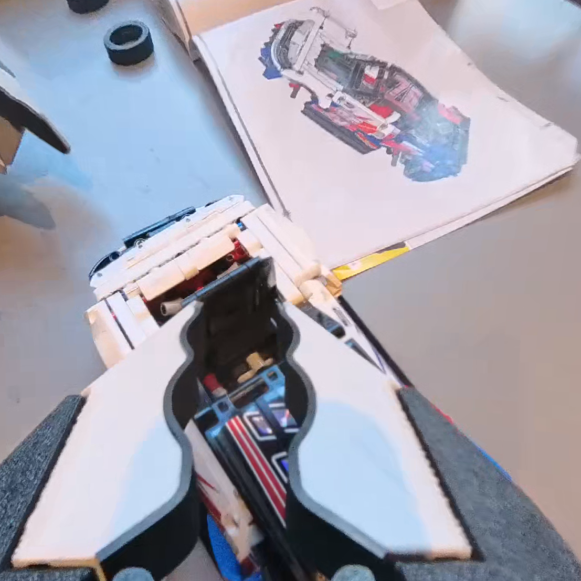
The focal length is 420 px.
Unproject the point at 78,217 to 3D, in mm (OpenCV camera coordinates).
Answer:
(-160, -52, 313)

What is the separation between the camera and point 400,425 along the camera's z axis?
3.40 inches

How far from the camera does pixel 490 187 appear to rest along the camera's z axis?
314 millimetres

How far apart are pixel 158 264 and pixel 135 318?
0.116 feet

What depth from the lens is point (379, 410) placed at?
0.090m

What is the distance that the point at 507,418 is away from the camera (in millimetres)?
232

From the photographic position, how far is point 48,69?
40.8cm

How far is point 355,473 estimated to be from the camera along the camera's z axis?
7.3cm

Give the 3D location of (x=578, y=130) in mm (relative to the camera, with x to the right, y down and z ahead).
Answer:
(199, -107, 344)

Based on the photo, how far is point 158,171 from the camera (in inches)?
13.21

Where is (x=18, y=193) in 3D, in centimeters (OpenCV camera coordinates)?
(-21.7, -7.4, 32.7)

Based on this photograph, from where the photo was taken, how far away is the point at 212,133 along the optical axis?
355 mm

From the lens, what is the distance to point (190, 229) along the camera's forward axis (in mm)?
244
